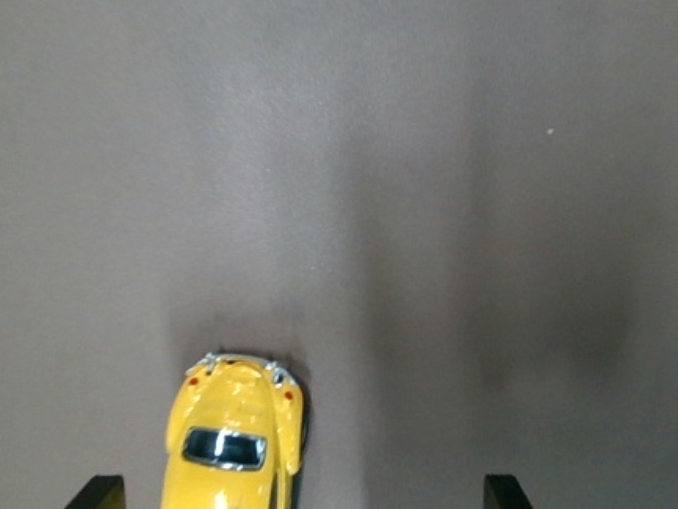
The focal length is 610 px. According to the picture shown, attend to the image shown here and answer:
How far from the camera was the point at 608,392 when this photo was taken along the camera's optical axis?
210 millimetres

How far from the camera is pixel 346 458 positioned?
0.221 meters

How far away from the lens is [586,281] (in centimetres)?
20.6

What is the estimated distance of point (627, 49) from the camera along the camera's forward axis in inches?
7.72

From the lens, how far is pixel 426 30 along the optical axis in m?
0.201

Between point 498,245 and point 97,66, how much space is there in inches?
5.98

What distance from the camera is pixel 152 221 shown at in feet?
0.709

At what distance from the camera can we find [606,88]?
198 millimetres

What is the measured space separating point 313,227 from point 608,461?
0.133 metres

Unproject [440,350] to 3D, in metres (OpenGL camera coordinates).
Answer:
(0.036, -0.034, -0.213)

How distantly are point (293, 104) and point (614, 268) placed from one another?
12.3 centimetres

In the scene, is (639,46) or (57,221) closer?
(639,46)

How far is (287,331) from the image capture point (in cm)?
21.7

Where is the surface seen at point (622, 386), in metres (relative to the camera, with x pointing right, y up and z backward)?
(0.099, -0.046, -0.209)

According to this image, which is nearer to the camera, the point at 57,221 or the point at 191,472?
the point at 191,472

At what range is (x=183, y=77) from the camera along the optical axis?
0.686 ft

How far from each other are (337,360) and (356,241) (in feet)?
0.142

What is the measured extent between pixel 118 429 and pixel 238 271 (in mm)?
77

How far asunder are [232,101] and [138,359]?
99 mm

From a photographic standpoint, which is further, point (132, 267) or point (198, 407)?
point (132, 267)

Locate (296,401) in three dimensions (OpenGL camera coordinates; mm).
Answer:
(-14, -50, -204)
